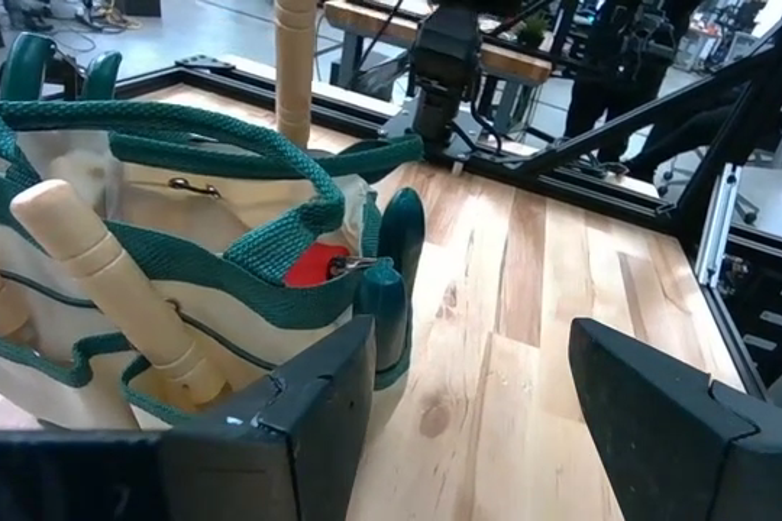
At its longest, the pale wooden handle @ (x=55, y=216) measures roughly 0.08 metres.
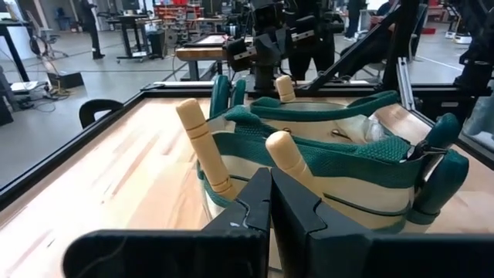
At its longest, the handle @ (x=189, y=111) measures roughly 0.08 metres.
